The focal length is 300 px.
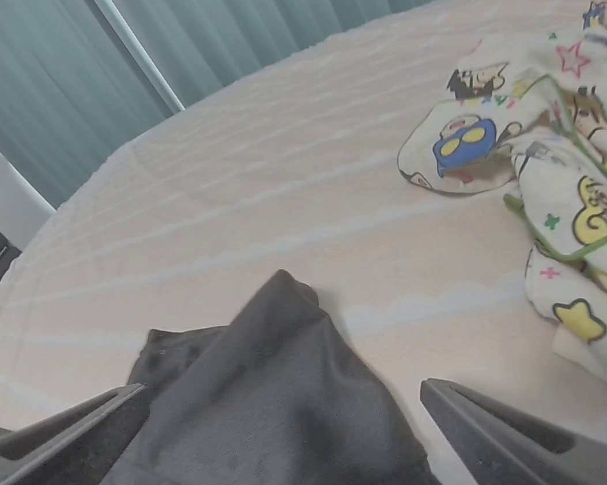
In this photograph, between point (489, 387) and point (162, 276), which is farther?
point (162, 276)

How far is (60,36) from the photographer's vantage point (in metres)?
1.039

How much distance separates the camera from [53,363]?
25.9 centimetres

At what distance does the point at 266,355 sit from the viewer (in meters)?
0.148

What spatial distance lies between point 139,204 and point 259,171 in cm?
26.4

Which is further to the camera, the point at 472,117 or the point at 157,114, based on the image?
the point at 157,114

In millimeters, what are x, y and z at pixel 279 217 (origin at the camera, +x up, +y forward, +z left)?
(22, 266, 21)

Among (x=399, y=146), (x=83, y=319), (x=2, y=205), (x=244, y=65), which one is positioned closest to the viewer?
(x=399, y=146)

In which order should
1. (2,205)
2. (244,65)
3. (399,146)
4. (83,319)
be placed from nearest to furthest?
1. (399,146)
2. (83,319)
3. (244,65)
4. (2,205)

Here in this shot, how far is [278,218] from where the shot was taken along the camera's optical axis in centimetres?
26.5

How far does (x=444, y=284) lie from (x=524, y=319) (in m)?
0.046

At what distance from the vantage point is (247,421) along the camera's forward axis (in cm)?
13.6

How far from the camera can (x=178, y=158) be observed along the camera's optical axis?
561 millimetres

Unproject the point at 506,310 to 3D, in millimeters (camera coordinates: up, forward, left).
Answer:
(-33, 132, -101)

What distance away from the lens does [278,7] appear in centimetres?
102.8

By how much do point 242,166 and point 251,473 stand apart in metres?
0.342

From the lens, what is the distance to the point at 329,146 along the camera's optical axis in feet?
1.049

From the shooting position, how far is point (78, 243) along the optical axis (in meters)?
0.503

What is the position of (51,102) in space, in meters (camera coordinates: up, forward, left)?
(0.836, 1.296, 1.471)

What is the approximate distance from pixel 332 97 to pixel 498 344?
40.8 cm

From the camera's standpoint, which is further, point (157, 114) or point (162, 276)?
point (157, 114)

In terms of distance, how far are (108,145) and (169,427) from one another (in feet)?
6.186

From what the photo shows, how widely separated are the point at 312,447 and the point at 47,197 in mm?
2678
